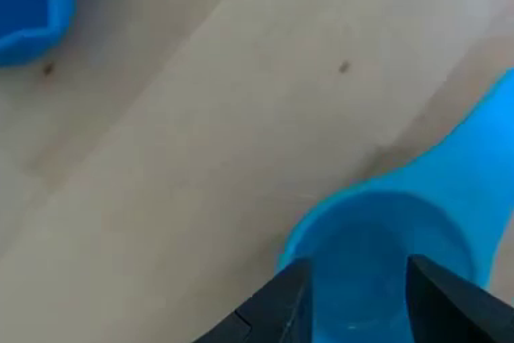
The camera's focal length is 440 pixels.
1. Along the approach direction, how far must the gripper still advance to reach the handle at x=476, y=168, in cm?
5.0 cm
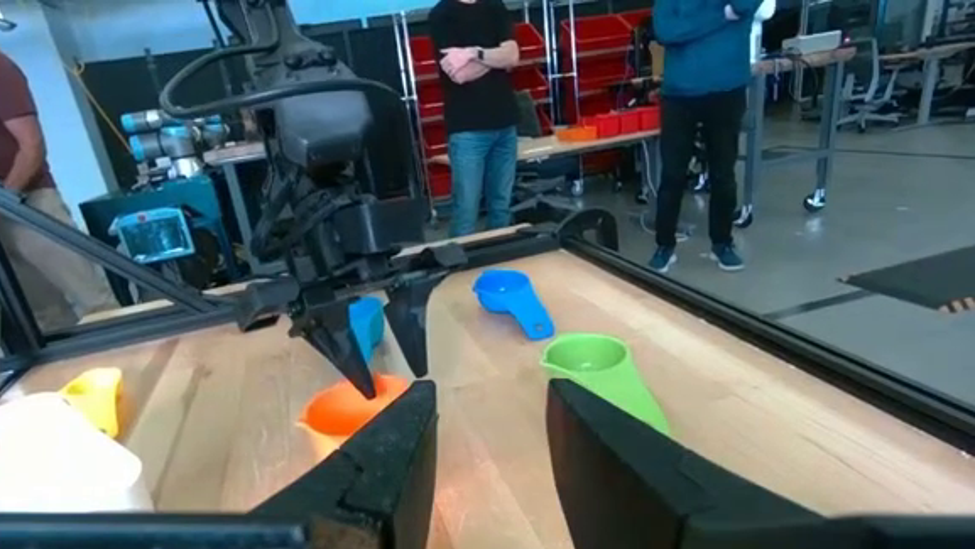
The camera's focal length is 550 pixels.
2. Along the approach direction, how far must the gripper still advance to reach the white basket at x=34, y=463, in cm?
23.1 cm
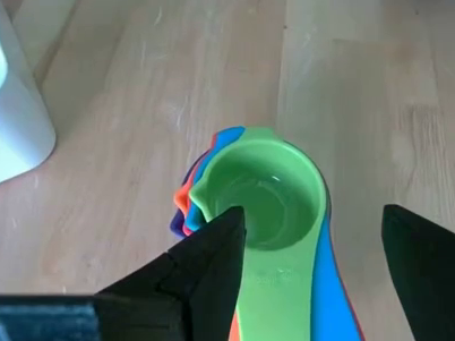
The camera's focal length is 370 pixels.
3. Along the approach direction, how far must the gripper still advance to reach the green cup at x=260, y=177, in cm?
9.9 cm
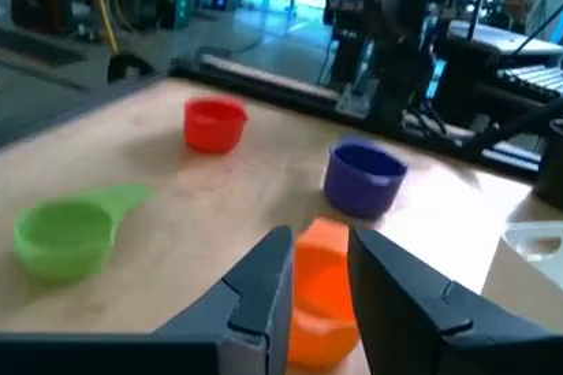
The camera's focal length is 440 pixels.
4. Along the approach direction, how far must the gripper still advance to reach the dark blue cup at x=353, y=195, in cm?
32.1 cm
